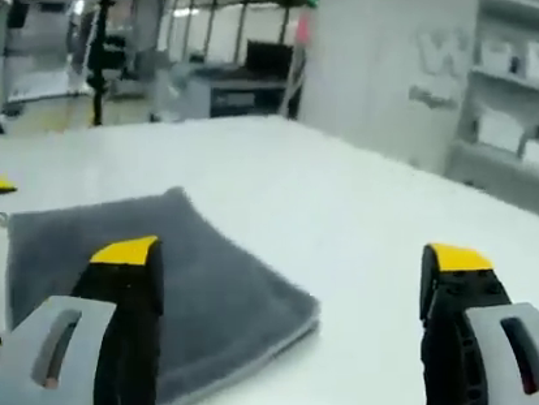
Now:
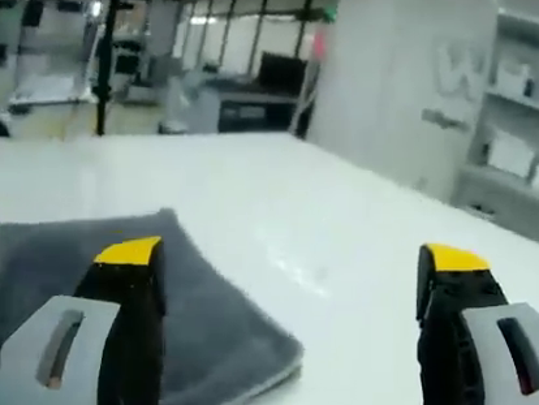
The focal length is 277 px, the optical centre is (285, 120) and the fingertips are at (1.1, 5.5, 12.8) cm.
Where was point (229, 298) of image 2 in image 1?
[248, 266]
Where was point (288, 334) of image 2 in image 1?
[305, 293]
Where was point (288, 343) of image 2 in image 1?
[305, 301]
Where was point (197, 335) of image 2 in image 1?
[217, 302]
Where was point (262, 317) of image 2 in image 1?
[281, 280]
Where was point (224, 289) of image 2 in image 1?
[242, 258]
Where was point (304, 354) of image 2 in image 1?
[321, 310]
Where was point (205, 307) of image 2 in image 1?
[224, 275]
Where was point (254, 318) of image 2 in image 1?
[273, 281]
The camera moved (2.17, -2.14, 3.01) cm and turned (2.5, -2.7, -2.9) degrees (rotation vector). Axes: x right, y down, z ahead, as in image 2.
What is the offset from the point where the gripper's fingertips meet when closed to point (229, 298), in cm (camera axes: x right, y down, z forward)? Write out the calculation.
Match in image 1: (248, 266)
Lens distortion: too large to triangulate
Estimated depth: about 29.2 cm
Right of the camera: about -7.0 cm
Down from the camera: about 22.5 cm
Offset = (right, down, depth) - fingertips = (-7.0, 22.5, 29.2) - (1.1, 5.5, 12.8) = (-8.1, 17.0, 16.4) cm
Between the fingers? no
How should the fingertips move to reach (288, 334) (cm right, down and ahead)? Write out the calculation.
Match in image 1: (305, 293)
Lens distortion: too large to triangulate
Estimated depth: about 25.5 cm
Right of the camera: about 0.3 cm
Down from the camera: about 25.2 cm
Offset = (right, down, depth) - fingertips = (0.3, 25.2, 25.5) - (1.1, 5.5, 12.8) = (-0.8, 19.7, 12.7) cm
Between the fingers? no
